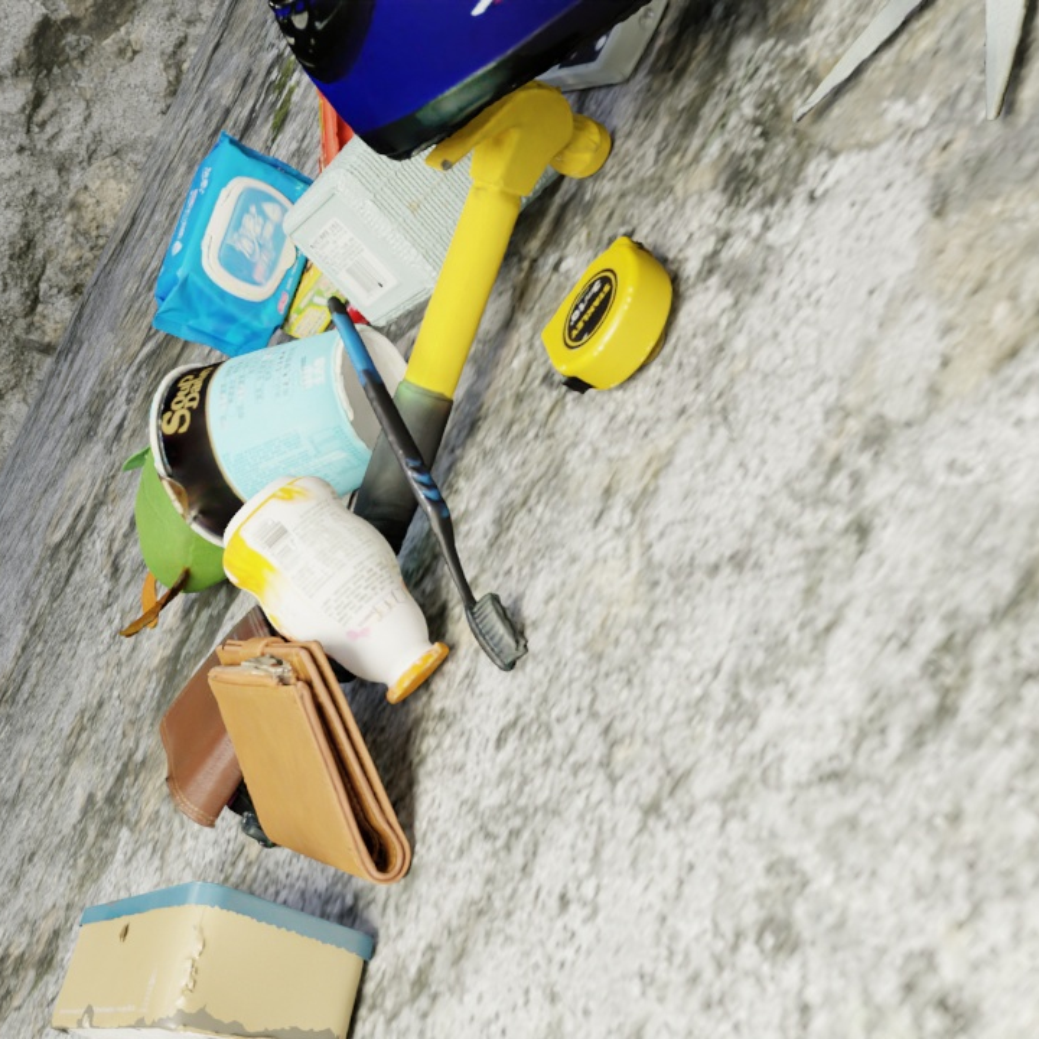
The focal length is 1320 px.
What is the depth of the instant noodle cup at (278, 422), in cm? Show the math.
Edges: (148, 428), (406, 367)
Physical size ~ 14.5 cm
Size in the image = sqrt((406 - 148)**2 + (428 - 367)**2) = 265 px
Depth = focal length * physical size / size in the image = 1320 * 14.5 / 265 = 72.2 cm
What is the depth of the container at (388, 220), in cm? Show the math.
Edges: (468, 156), (344, 297)
Physical size ~ 9.7 cm
Size in the image = sqrt((468 - 344)**2 + (297 - 156)**2) = 188 px
Depth = focal length * physical size / size in the image = 1320 * 9.7 / 188 = 68.1 cm
